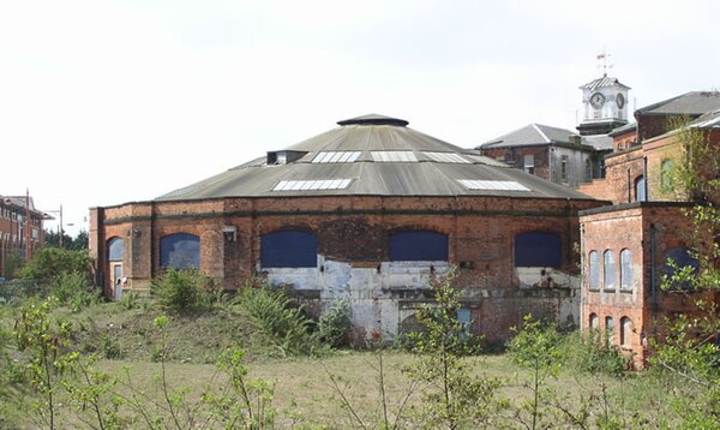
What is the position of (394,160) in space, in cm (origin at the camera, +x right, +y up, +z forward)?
(136, 218, 3803)

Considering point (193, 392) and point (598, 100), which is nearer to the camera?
point (193, 392)

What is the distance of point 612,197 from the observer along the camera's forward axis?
38344 millimetres

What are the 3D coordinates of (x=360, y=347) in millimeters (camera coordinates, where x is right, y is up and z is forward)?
(20, -4472, 32188)

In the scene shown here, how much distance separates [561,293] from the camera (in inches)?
1326

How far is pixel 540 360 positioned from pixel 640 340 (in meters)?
15.1

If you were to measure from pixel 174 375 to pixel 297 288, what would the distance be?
8.61m

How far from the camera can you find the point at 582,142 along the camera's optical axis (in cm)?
5875

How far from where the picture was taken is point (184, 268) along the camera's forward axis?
1398 inches

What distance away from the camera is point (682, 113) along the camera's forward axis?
3819 centimetres

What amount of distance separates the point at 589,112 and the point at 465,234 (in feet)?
124

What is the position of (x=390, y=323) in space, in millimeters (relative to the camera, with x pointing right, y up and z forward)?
(1045, -3708, 32594)

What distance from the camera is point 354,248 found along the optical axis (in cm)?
3288

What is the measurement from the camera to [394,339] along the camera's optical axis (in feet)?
106

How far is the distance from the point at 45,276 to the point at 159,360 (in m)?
15.4

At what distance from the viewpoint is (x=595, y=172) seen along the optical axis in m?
57.8

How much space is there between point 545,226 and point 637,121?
8.65m

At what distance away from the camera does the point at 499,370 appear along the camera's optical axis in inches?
1048

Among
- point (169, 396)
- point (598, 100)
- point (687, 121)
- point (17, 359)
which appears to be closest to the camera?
point (169, 396)

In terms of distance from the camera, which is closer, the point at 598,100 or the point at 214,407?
the point at 214,407

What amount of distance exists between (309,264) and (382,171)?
17.7ft

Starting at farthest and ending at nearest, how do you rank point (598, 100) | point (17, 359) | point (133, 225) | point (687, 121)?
point (598, 100), point (133, 225), point (687, 121), point (17, 359)

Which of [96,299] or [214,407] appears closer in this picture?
[214,407]
